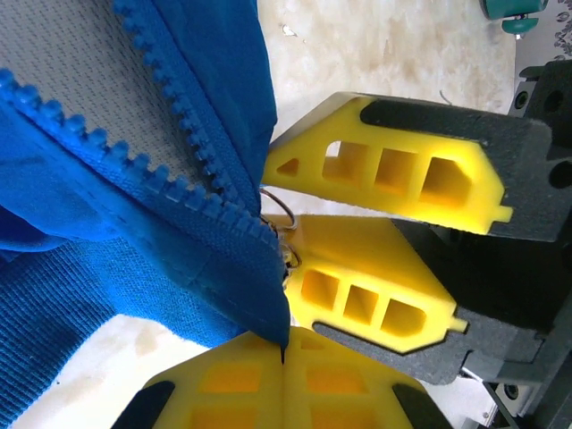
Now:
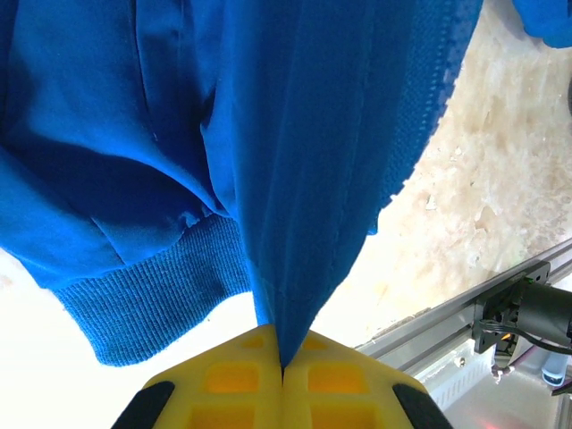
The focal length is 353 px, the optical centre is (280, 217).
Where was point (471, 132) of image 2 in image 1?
[370, 70]
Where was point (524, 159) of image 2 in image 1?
[440, 81]
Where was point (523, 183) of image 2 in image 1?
hidden
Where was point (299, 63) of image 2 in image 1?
out of view
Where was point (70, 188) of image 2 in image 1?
out of view
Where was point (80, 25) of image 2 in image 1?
out of view
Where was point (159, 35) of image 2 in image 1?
out of view
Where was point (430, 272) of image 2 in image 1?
hidden
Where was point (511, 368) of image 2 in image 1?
hidden
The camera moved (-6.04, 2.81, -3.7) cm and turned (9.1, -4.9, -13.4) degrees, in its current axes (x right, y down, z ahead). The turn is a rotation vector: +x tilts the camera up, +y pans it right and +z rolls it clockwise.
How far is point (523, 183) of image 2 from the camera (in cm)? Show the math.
Same point in image 1: hidden, so can't triangulate
Depth by eye ≈ 40.9 cm
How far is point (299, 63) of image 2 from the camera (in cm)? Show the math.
Same point in image 1: out of view, so can't triangulate
Depth by eye ≈ 10.8 cm
